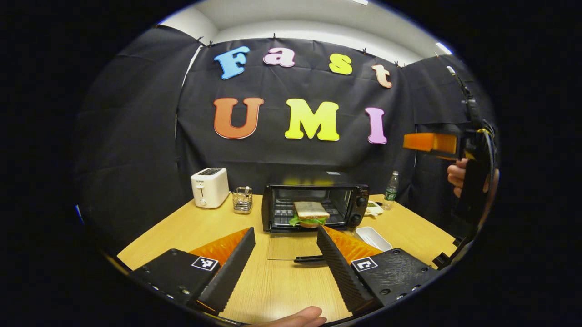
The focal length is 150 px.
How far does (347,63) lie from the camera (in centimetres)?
74.6

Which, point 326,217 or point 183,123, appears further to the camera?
point 183,123

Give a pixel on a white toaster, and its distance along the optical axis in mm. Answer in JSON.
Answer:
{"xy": [209, 187], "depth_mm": 502}

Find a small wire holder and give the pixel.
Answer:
[242, 200]

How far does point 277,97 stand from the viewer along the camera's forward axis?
78.7cm

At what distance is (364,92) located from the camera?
30.32 inches

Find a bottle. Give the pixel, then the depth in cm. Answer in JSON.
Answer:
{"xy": [390, 190], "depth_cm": 54.0}

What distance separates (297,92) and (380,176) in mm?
835

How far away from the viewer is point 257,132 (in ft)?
2.61

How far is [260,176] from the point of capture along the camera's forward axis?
0.82 m

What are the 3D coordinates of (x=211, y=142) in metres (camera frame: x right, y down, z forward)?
(-0.460, -0.156, 0.759)

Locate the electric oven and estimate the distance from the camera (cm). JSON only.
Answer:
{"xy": [315, 179], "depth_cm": 47.0}

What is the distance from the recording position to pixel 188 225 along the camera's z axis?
373 mm

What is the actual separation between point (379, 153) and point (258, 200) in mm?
816

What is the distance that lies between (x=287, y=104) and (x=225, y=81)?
457mm

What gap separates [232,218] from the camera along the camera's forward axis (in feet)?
1.57

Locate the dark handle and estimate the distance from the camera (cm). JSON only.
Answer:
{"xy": [309, 259], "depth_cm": 28.2}

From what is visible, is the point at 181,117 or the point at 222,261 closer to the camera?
the point at 222,261

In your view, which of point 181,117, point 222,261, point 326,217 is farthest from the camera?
point 181,117

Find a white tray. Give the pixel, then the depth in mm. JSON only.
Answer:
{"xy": [373, 238], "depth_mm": 352}

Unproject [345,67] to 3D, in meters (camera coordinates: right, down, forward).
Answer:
(0.408, -0.808, 0.754)

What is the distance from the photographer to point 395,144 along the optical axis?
82.6 cm

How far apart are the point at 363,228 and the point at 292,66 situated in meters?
1.07
